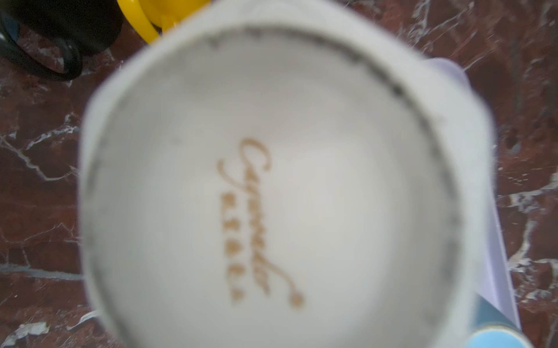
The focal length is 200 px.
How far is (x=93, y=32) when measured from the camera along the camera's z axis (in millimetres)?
192

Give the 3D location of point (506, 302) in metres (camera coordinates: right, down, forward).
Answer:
(0.251, 0.132, 0.214)

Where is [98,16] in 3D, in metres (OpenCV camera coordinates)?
(-0.173, -0.141, 0.188)

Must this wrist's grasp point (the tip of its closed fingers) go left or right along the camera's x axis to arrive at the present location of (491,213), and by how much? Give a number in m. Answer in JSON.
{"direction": "right", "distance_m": 0.236}

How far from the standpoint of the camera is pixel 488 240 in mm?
218

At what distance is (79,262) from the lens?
20.4 cm

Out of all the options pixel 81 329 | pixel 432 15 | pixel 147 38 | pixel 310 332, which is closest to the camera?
pixel 310 332

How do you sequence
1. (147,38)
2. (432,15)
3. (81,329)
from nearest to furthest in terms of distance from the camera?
(147,38) → (81,329) → (432,15)

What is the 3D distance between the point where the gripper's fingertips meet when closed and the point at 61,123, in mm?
275

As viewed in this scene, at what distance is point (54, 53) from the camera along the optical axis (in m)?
0.209

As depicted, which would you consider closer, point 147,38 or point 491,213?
point 147,38

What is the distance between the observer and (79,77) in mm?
210

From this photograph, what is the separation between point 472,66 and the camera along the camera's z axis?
0.753 ft

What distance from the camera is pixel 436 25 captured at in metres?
0.229

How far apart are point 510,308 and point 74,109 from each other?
513mm

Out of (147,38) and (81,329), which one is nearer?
(147,38)

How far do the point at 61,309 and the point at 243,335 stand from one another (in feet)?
0.860

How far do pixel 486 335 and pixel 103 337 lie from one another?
1.055ft

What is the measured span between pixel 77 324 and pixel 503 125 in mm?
513

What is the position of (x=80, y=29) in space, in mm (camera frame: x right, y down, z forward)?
(-185, -126, 183)

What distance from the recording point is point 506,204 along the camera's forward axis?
227 millimetres

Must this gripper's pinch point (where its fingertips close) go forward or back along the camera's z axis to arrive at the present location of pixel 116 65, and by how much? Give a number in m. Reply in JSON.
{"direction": "forward", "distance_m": 0.118}

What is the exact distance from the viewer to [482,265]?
0.217 m

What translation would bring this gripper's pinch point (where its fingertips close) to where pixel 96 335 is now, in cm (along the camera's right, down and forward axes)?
(-18.8, 10.7, 10.9)

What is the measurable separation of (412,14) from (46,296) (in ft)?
1.621

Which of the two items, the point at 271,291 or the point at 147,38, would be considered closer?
the point at 271,291
